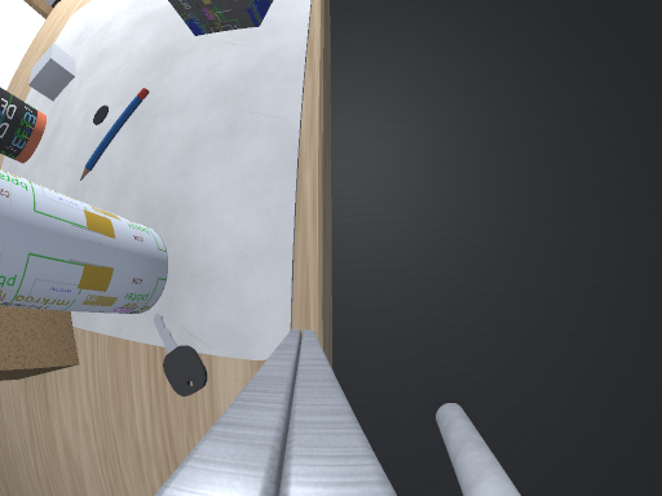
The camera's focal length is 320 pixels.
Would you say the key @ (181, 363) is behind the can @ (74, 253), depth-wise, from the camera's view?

yes

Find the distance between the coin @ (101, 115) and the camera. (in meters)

Roughly 0.208 m.

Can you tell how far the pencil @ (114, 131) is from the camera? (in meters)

About 0.195 m from the camera.

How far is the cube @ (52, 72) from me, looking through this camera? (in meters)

The cube @ (52, 72) sits about 0.218 m away.

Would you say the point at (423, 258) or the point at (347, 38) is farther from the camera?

The more distant is the point at (347, 38).

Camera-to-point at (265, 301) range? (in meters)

About 0.152 m from the camera.

